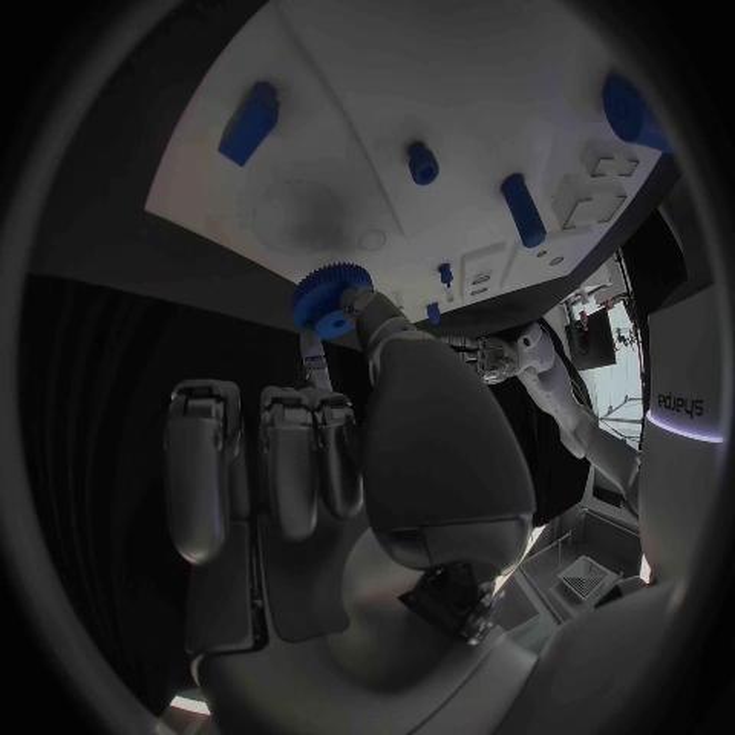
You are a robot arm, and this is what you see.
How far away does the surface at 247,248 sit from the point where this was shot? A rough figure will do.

About 131 millimeters

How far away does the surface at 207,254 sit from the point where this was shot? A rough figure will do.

About 126 millimeters

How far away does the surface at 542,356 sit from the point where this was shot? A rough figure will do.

About 349 millimeters

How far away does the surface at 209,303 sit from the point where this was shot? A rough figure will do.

About 183 millimeters

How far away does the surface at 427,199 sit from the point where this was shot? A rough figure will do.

About 107 millimeters

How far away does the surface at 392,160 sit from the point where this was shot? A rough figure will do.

About 81 millimeters

